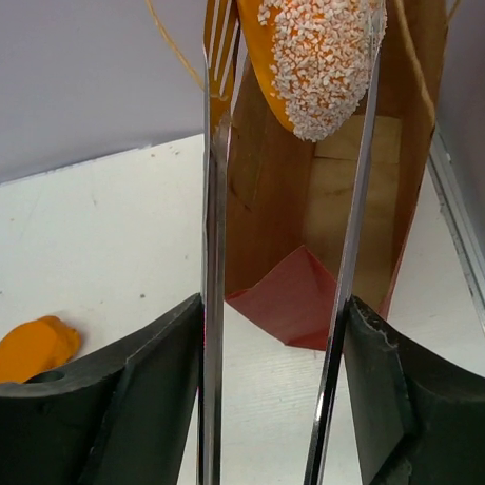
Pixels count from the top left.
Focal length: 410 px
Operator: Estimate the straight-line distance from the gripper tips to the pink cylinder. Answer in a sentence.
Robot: I can't find the pink cylinder in this picture.
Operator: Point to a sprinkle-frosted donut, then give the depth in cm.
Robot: x=319, y=57, 14.3cm
